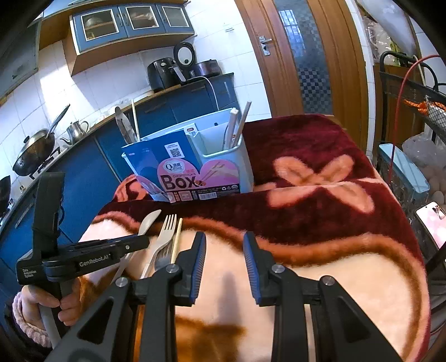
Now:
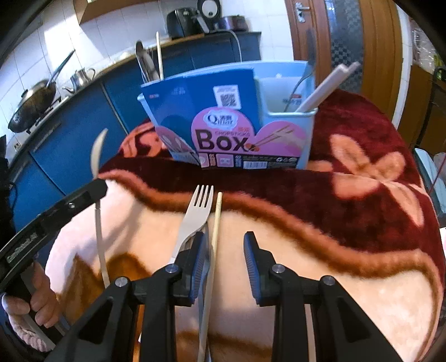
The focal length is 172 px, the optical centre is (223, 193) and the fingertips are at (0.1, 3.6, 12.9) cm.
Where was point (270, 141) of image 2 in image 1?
[211, 176]
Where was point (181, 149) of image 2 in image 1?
[155, 191]
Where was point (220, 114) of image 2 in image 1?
[173, 162]
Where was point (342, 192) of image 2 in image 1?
[275, 203]
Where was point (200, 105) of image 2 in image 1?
[160, 158]
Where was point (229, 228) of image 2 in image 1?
[186, 241]
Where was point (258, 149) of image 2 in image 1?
[205, 183]
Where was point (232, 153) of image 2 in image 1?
[188, 189]
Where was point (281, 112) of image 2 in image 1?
[213, 153]
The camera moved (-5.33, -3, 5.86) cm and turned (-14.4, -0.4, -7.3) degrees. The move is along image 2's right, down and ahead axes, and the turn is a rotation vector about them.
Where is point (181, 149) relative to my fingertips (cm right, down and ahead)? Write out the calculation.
Match in image 1: (155, 191)
Lens distortion: too large to triangulate
Estimated depth ~ 19.6 cm
Right of the camera ~ -5.0 cm
Down from the camera ~ -5.3 cm
From the fingertips = (right, down, depth) - fingertips = (-5.0, -5.3, 19.6) - (0.1, 3.6, 12.9) = (-5.1, -8.9, 6.7) cm
Between the fingers? no
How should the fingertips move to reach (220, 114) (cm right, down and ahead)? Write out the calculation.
Match in image 1: (173, 162)
Lens distortion: too large to triangulate
Estimated depth ~ 14.1 cm
Right of the camera ~ -0.2 cm
Down from the camera ~ -7.1 cm
From the fingertips = (right, down, depth) - fingertips = (-0.2, -7.1, 14.1) - (0.1, 3.6, 12.9) = (-0.3, -10.7, 1.2) cm
Between the fingers? no
